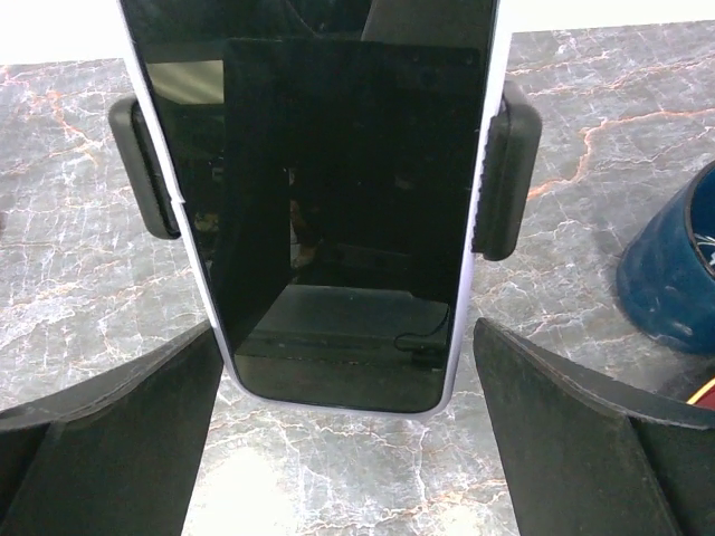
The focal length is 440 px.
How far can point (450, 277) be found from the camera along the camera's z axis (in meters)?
0.108

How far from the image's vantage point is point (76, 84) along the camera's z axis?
0.398 metres

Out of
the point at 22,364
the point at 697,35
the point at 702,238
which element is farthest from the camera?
the point at 697,35

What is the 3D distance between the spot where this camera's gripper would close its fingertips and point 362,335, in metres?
0.025

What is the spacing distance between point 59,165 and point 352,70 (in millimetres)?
381

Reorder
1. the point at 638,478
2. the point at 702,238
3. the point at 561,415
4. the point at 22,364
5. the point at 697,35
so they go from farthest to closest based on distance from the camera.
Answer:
the point at 697,35
the point at 22,364
the point at 702,238
the point at 561,415
the point at 638,478

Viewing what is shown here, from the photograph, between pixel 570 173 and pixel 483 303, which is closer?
pixel 483 303

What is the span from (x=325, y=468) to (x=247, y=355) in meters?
0.152

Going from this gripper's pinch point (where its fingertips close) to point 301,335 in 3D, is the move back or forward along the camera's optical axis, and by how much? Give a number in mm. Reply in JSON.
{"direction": "back", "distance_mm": 22}

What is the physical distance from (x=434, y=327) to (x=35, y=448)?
89 millimetres

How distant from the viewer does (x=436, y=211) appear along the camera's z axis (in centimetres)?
9.7

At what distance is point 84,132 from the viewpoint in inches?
14.77

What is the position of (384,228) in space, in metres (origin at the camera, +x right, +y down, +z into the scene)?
(0.007, -0.010, 0.102)

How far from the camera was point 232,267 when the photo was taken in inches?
4.51

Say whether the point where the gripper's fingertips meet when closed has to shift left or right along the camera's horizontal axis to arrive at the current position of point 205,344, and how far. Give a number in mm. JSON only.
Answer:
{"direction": "left", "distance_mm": 42}

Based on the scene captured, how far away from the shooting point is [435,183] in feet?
0.305

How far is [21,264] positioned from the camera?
1.095ft

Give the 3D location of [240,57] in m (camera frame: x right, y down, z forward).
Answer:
(-0.022, -0.040, 0.082)

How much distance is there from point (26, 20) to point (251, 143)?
479 mm

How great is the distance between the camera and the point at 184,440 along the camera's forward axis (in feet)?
0.369

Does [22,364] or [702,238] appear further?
[22,364]

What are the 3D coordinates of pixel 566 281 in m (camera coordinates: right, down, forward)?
(0.136, 0.008, 0.279)

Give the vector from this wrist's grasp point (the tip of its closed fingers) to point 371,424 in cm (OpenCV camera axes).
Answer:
(1.1, 7.3, 11.3)

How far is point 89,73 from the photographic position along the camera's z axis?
402 millimetres

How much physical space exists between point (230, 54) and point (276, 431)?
0.767ft

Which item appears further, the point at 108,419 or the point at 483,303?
the point at 483,303

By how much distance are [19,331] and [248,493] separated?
208 millimetres
